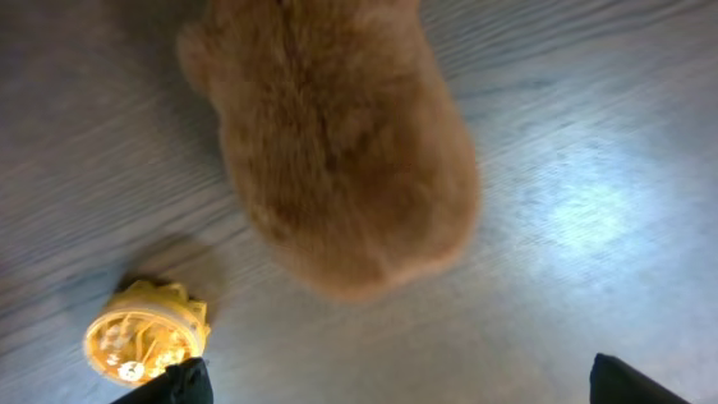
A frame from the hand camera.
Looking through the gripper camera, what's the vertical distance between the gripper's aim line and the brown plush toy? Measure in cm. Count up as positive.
4.2
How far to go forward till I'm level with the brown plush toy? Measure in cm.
4.5
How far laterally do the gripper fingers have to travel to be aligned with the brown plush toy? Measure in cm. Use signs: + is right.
-1.2
